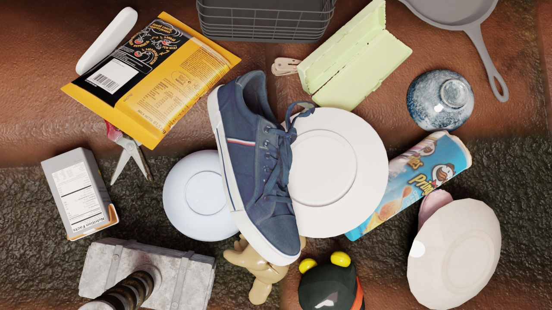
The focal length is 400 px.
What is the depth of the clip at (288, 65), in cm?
65.8
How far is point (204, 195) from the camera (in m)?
0.568
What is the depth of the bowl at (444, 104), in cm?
66.6
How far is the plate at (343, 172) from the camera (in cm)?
61.0
